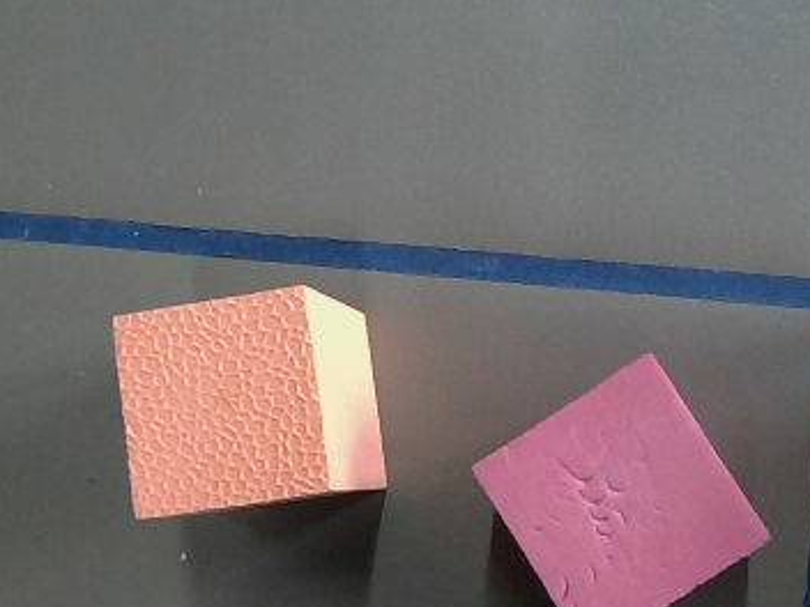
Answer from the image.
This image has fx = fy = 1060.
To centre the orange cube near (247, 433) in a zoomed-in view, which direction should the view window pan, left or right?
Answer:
left
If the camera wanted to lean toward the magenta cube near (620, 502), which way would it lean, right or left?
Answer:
right
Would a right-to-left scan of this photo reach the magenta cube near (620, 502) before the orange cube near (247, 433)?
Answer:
yes
